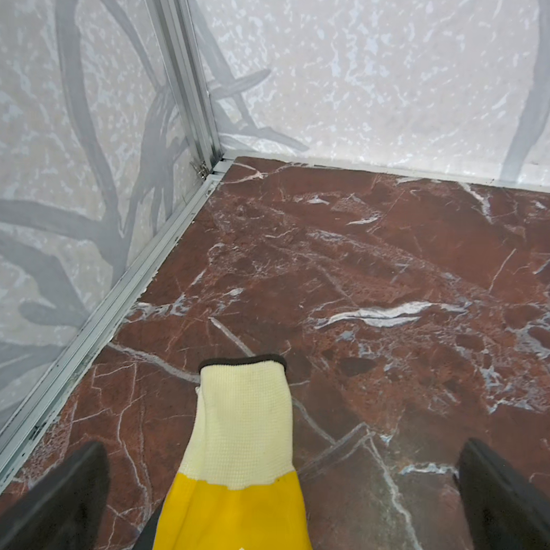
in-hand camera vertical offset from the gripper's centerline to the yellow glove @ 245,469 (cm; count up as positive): -11.0
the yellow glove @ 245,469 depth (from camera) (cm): 20.9
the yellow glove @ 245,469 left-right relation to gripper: left
